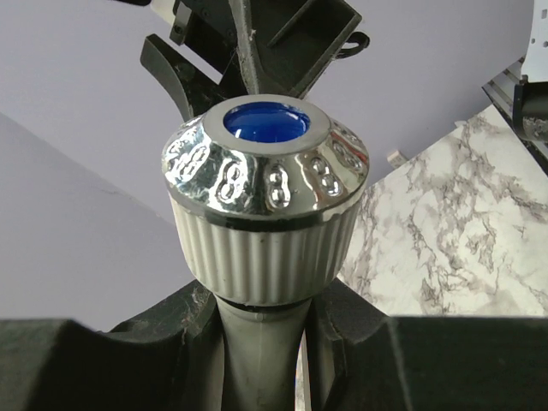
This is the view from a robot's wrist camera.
distance camera the surface at column 475, row 84
Answer:
69.8 cm
The surface at column 287, row 287 or the surface at column 111, row 110: which one is nearer the camera?
Answer:
The surface at column 287, row 287
Estimate the camera's range to the surface at column 285, row 62.
Answer:
16.3 cm
Checking: how far is the surface at column 111, row 110 from the surface at column 287, row 287?
Answer:
84.7 cm
How far from the camera would you say the surface at column 154, row 163 is?
Answer:
88.2 cm
please estimate depth for the surface at column 342, row 271
Answer:
70.0 cm
From where this photo was taken, how far away is the surface at column 38, row 277?
Answer:
71.3 cm
